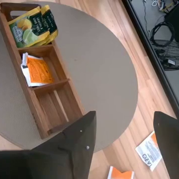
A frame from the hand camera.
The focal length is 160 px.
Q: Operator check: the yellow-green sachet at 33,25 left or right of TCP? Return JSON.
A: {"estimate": "left"}
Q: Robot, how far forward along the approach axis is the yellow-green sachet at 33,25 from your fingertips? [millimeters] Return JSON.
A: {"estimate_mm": 230}
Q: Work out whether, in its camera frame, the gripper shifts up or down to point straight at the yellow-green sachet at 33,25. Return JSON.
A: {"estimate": "up"}
